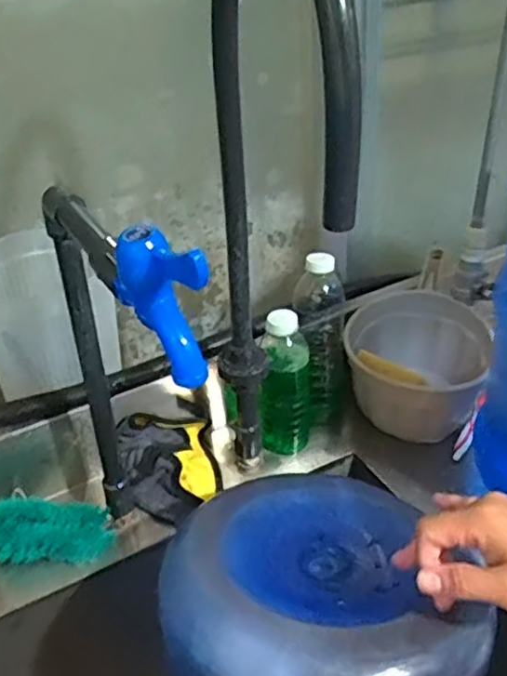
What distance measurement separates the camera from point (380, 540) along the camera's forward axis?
54.5cm

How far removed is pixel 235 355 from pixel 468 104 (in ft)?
2.171

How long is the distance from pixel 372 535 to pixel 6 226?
0.476 meters

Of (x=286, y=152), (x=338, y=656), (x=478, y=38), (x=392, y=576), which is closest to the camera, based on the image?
(x=338, y=656)

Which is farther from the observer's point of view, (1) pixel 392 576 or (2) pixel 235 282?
(2) pixel 235 282

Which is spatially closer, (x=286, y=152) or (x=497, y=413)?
(x=497, y=413)

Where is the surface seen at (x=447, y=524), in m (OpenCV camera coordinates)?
(0.128, 0.123, 0.441)

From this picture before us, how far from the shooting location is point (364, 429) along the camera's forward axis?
2.546ft

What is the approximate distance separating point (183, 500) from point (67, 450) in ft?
0.447

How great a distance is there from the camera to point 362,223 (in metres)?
1.000

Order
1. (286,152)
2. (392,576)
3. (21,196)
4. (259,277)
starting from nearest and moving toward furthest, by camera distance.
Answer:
(392,576) < (21,196) < (286,152) < (259,277)

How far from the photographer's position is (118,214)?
2.548 feet

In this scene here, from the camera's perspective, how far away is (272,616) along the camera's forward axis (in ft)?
1.507

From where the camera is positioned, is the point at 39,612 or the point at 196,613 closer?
the point at 196,613

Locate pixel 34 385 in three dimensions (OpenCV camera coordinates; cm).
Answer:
(-22.3, 4.8, 67.8)

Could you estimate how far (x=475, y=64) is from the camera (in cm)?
104.1

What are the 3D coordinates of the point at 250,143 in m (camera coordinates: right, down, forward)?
(-0.003, -0.242, 0.808)

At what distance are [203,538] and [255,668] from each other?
0.424 ft

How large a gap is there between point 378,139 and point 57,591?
27.75 inches

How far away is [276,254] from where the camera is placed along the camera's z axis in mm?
896

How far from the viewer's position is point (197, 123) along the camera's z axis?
74.1cm

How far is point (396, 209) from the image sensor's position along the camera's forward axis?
0.973 meters

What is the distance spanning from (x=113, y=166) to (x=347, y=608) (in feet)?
1.699
